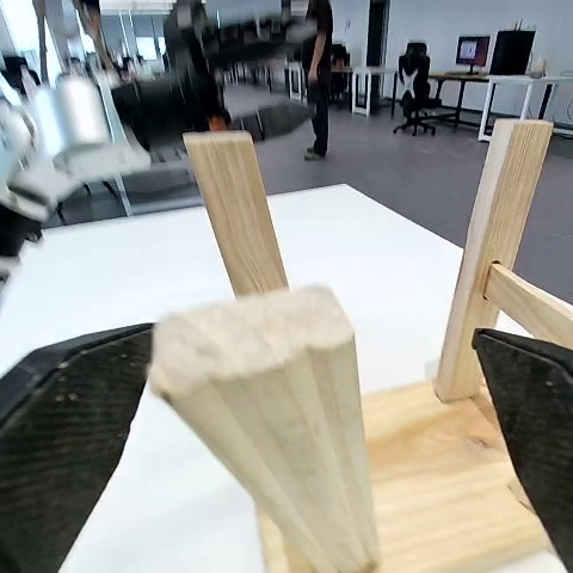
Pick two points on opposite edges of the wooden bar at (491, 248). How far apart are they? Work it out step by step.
Real size ≈ 21.6 cm
Opposite edges: (451, 399), (525, 121)
Size in the image = √((525 - 451)² + (399 - 121)²) = 288 px
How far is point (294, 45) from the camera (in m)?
0.229
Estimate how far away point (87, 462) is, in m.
0.071
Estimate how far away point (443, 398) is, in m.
0.318
